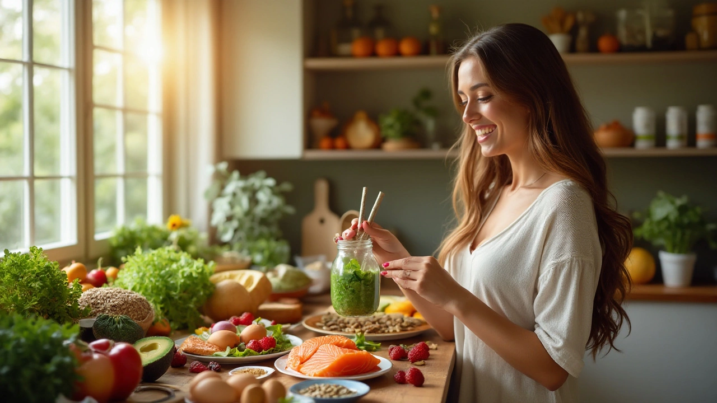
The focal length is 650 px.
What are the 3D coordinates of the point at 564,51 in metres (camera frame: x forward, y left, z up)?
(3.17, -1.01, 0.73)

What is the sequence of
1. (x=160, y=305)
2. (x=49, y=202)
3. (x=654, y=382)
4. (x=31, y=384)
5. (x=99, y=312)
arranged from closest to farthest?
(x=31, y=384) → (x=99, y=312) → (x=160, y=305) → (x=49, y=202) → (x=654, y=382)

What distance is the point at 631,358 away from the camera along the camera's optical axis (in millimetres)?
2980

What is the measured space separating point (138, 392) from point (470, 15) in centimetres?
268

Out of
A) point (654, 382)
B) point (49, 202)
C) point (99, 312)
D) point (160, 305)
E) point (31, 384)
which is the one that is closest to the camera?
point (31, 384)

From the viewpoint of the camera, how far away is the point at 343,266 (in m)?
1.68

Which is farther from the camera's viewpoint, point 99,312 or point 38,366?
point 99,312

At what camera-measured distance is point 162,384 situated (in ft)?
5.08

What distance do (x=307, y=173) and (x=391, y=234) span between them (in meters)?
1.88

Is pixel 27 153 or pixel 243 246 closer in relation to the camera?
pixel 27 153

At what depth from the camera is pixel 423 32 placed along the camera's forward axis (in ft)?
11.5

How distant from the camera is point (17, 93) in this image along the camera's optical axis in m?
2.26

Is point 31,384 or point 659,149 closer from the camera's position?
point 31,384

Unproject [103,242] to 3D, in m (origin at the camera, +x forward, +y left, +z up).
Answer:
(2.71, 1.07, -0.17)

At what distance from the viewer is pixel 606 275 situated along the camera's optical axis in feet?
5.86

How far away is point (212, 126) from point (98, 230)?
81cm

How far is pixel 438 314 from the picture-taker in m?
2.03

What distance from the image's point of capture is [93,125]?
8.71 feet

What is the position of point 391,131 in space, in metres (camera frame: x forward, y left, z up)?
(3.33, -0.17, 0.36)

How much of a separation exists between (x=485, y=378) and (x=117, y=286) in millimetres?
1151

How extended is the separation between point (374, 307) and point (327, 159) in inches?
82.3

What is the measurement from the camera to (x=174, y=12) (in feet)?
10.6

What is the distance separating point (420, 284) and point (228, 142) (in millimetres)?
2025
